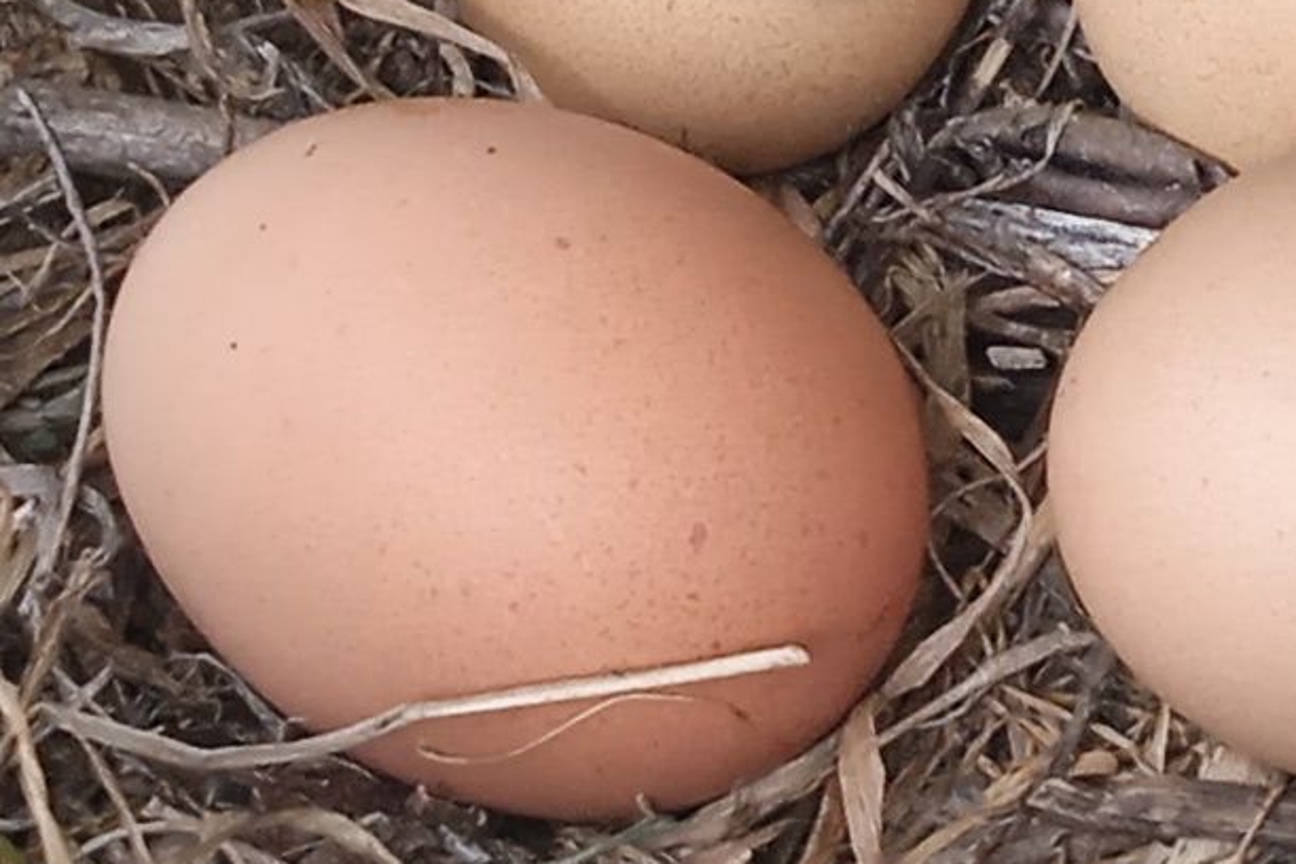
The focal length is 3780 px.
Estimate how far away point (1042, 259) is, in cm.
30.2
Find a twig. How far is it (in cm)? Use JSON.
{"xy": [420, 710], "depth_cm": 25.8}
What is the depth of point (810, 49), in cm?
29.2
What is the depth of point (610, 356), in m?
0.262
